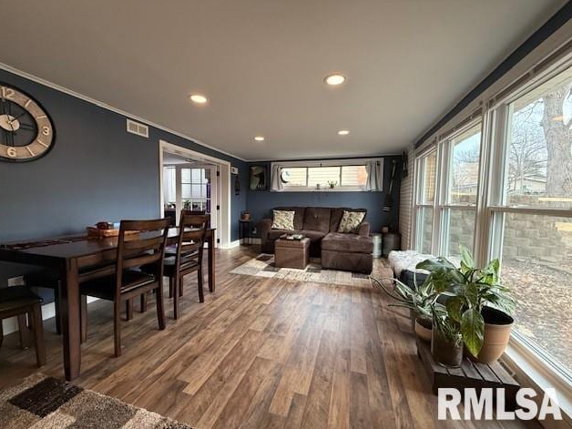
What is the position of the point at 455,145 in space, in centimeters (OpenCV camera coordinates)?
(199, -81, 273)

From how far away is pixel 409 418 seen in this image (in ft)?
4.00

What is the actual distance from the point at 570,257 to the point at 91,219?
3983mm

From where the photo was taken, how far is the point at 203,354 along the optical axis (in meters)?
1.69

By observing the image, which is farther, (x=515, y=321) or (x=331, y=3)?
(x=515, y=321)

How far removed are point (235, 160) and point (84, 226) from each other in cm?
359

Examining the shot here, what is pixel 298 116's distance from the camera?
2.92 meters

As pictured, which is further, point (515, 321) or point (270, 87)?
point (270, 87)

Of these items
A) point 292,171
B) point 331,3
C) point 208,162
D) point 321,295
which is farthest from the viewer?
point 292,171

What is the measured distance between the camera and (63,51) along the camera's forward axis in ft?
5.62

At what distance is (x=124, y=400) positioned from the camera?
1.28 metres

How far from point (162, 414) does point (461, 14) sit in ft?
8.91

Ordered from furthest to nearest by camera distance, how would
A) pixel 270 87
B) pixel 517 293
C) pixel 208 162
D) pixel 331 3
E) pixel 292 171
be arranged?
pixel 292 171
pixel 208 162
pixel 270 87
pixel 517 293
pixel 331 3

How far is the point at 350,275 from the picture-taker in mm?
3648

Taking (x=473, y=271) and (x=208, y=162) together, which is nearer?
(x=473, y=271)

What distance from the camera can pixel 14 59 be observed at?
183cm

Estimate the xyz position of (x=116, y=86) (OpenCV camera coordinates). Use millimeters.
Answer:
(-1648, -1237, 2239)

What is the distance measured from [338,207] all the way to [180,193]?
3.78 meters

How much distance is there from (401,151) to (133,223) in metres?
5.03

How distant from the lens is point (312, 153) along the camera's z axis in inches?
203

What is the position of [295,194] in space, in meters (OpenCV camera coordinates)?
(0.24, -0.52, 5.91)

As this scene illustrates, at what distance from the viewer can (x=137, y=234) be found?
2163 millimetres

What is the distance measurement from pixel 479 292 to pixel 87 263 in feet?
7.99
